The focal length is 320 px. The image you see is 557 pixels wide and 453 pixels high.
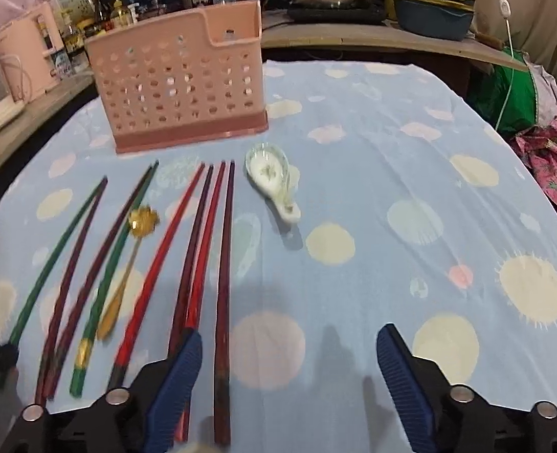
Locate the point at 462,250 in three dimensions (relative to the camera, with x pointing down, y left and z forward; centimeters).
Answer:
(1.6, -13.5, 20.5)

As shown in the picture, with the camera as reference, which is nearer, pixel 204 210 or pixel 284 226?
pixel 284 226

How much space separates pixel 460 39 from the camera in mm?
658

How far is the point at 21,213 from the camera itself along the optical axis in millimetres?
295

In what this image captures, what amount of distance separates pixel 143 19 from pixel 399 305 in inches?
51.05

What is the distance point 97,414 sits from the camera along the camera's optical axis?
0.196 feet

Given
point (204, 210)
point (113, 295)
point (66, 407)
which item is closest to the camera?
point (66, 407)

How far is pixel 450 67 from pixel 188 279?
86.1 cm

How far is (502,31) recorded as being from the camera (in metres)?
0.79

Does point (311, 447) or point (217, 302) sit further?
point (217, 302)

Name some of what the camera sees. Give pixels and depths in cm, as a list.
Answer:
- tablecloth (392, 267): 20.1 cm
- ceramic spoon (274, 185): 26.7 cm

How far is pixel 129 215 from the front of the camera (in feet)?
0.86

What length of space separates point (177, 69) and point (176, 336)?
0.25 meters

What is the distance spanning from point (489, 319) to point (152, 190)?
298 millimetres

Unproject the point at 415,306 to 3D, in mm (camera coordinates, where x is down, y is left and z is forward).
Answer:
(48, -85, 179)

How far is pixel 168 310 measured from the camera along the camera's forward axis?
0.19m

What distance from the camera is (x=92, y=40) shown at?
248mm

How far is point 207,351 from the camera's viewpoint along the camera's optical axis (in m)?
0.17
